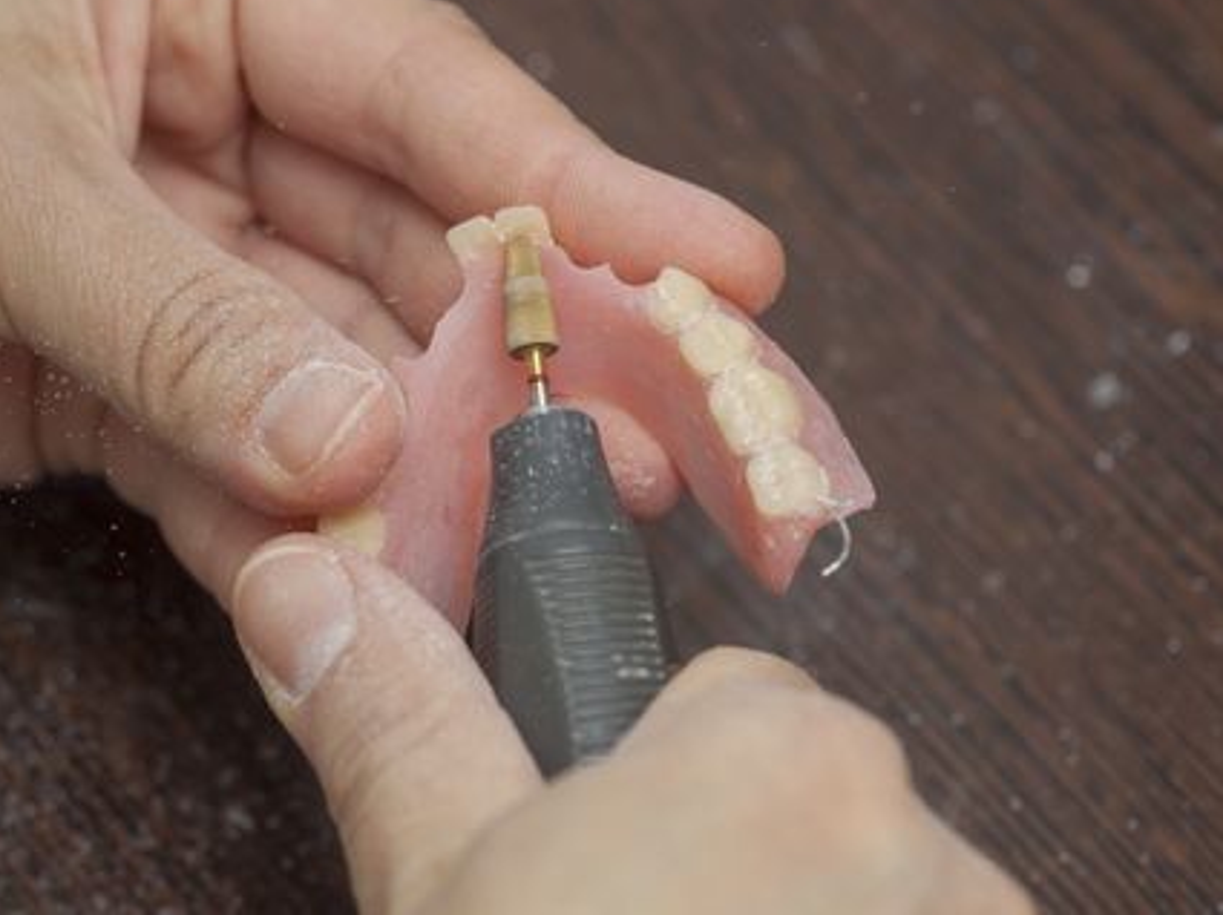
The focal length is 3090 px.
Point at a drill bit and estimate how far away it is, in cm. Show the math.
Position in the image: (528, 312)
Edge pixels: (519, 228), (539, 410)
Span in the image = √((539 - 519)² + (410 - 228)²) = 183 px
Physical span ≈ 2.3 cm
Distance from the camera = focal length · physical span / span in the image = 3090 · 2.3 / 183 = 38.8 cm
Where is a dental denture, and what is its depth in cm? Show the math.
Position in the image: (617, 369)
Edge pixels: (410, 410), (835, 421)
Span in the image = √((835 - 410)² + (421 - 410)²) = 425 px
Physical span ≈ 5.5 cm
Distance from the camera = focal length · physical span / span in the image = 3090 · 5.5 / 425 = 40.0 cm
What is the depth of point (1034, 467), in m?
0.459
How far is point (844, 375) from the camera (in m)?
0.464
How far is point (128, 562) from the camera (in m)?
0.453
